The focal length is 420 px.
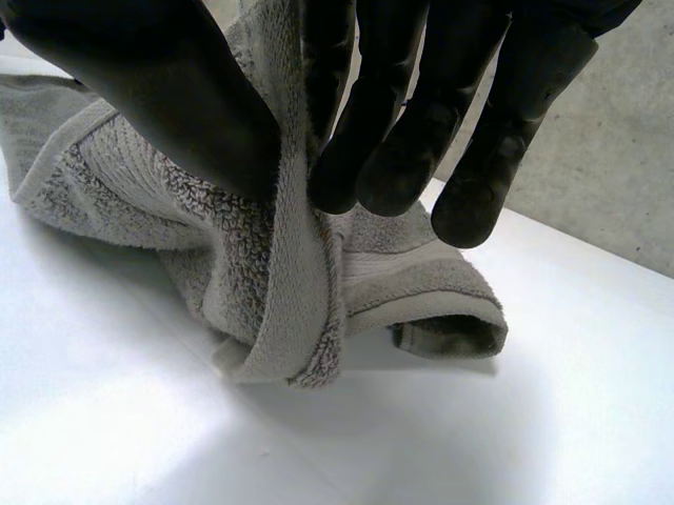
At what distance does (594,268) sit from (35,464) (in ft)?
1.68

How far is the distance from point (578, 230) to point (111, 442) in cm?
59.9

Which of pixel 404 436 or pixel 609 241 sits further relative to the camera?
pixel 609 241

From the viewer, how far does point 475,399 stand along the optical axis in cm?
21.4

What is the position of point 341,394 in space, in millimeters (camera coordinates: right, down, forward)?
(4, 68, 194)

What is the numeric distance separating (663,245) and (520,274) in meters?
0.27

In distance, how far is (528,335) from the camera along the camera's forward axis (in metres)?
0.29

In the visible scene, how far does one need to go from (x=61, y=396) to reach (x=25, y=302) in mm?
63

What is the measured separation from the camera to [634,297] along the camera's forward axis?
0.41 metres

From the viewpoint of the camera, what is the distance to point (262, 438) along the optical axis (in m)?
0.16

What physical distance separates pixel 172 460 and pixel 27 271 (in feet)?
0.45

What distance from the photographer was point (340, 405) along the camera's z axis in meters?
0.19

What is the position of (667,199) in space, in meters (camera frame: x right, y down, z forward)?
(0.409, -0.061, 0.503)

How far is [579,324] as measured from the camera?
31.7cm

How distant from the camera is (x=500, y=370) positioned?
24.1cm

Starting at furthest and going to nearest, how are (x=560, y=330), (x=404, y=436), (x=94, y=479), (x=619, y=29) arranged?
(x=619, y=29), (x=560, y=330), (x=404, y=436), (x=94, y=479)

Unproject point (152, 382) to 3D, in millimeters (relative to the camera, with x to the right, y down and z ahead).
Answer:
(-76, 56, 173)

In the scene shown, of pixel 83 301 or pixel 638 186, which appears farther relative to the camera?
pixel 638 186

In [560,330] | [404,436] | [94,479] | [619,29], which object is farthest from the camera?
[619,29]

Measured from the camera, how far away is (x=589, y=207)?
555mm

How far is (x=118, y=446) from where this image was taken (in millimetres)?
148

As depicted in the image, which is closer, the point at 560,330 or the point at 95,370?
the point at 95,370

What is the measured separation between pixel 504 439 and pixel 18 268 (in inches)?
10.20
